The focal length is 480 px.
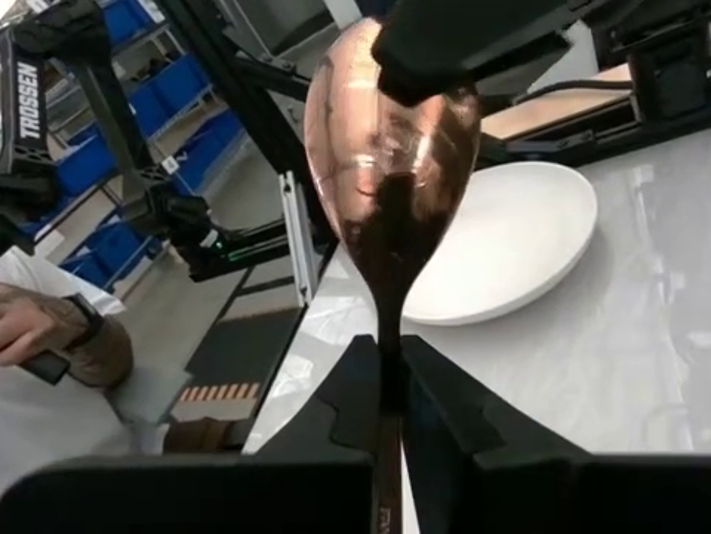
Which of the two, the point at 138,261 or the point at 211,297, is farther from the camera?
the point at 138,261

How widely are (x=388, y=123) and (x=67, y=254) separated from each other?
3.94 meters

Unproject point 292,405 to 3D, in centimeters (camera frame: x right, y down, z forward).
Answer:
(-5.4, 11.8, 40.4)

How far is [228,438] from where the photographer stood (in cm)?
41.6

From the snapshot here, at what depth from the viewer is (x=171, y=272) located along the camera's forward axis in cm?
373.6

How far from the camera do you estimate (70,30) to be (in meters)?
0.55

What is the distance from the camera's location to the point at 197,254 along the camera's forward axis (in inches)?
27.72

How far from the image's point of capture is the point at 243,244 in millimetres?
701

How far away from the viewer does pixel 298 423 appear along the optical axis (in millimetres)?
65

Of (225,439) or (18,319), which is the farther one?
(225,439)

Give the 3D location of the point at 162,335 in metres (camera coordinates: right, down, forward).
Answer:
(-1.180, 0.420, 2.879)

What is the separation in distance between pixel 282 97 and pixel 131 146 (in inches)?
9.55

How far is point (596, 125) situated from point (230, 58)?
0.36m

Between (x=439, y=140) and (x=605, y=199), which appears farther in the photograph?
(x=605, y=199)

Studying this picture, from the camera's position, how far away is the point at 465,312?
0.35m

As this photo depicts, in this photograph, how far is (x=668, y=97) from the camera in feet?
1.29

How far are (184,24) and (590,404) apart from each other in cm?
47.6

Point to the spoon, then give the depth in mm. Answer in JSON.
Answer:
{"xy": [390, 163], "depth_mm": 96}
